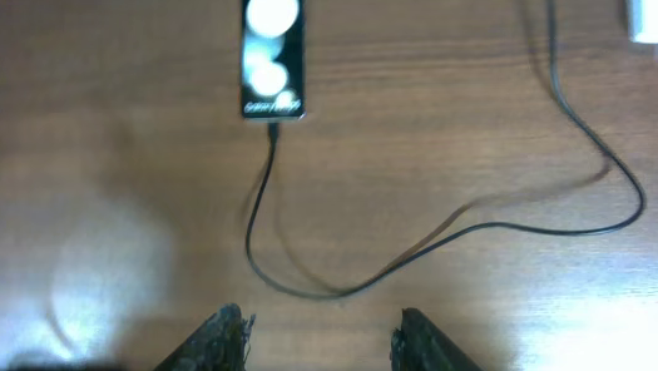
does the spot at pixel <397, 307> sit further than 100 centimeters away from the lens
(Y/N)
N
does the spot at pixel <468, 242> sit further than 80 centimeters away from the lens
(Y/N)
N
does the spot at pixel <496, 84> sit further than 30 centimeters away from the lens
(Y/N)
Y
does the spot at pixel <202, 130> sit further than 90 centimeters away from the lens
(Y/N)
N
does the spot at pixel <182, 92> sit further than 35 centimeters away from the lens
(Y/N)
Y
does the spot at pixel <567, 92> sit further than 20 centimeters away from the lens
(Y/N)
Y
